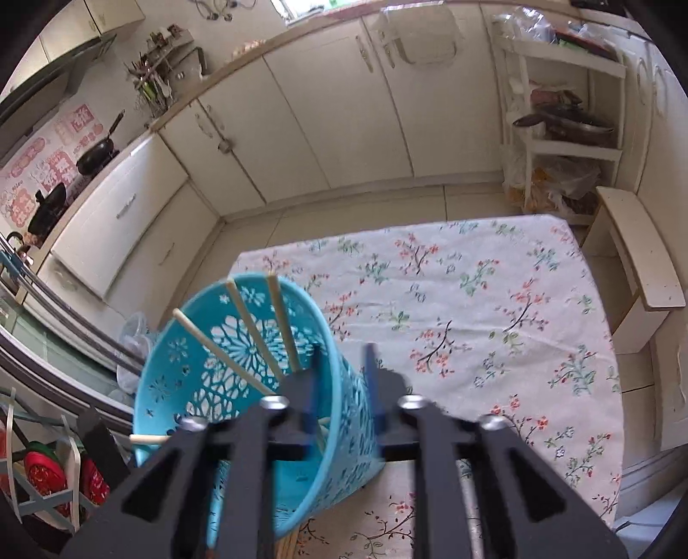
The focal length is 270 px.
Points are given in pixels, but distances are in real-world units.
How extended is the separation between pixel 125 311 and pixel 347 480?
1220 mm

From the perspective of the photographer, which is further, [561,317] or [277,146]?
[277,146]

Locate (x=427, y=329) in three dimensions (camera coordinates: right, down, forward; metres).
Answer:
(0.080, 0.038, 0.242)

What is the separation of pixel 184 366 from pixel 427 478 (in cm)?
14.8

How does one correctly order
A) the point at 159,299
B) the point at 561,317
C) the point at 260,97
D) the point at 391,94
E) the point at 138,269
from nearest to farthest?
the point at 561,317
the point at 391,94
the point at 260,97
the point at 138,269
the point at 159,299

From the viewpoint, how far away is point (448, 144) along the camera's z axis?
799 millimetres

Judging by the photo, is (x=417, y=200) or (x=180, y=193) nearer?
(x=417, y=200)

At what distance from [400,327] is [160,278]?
1.236 m

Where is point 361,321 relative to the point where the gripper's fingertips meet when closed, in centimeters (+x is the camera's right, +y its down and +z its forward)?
(1.7, -0.3, 14.6)

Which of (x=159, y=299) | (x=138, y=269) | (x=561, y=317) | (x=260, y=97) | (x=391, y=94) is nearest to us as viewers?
(x=561, y=317)

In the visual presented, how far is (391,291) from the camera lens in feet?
0.925

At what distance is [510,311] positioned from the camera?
0.217 meters

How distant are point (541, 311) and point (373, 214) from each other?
2.912ft

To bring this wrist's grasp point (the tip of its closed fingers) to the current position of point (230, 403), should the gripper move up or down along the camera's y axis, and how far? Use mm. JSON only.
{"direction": "down", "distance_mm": 39}

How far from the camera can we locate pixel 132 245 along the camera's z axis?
0.877 meters

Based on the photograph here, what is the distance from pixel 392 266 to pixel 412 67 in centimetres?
74.2

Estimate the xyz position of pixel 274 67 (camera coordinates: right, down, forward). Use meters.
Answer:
(-0.241, -0.770, 0.653)

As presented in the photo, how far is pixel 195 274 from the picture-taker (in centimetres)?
127.9

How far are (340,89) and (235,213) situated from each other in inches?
35.89

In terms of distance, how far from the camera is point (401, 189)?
1.049 meters

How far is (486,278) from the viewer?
245 millimetres

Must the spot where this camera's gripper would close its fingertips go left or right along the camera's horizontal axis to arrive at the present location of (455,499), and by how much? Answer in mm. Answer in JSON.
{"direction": "right", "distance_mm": 23}

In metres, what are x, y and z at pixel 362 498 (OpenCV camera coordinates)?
(0.015, 0.176, 0.171)

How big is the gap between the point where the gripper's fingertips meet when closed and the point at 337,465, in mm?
60

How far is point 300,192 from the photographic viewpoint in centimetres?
116.3

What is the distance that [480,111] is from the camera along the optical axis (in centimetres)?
64.5

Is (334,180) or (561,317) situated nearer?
(561,317)
